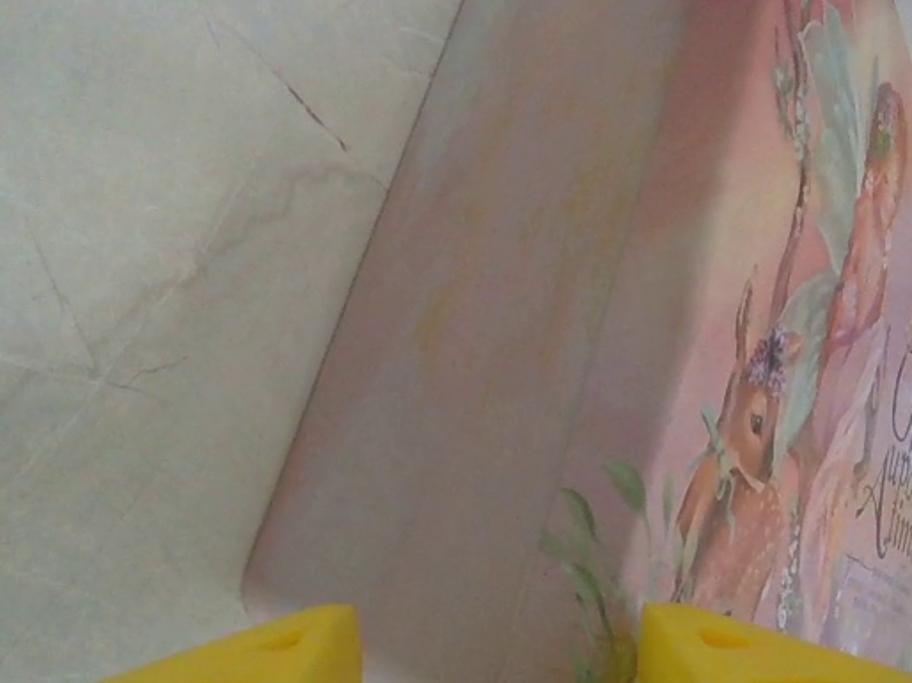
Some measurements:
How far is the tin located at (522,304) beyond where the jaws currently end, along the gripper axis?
Looks like 4.6 centimeters.
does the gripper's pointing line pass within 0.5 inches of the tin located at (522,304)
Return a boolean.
False
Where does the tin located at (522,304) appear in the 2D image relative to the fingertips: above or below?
The tin located at (522,304) appears above the fingertips in the 2D image.
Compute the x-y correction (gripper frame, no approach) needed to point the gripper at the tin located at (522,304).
Shift 0.5 centimeters to the right and 3.1 centimeters up.
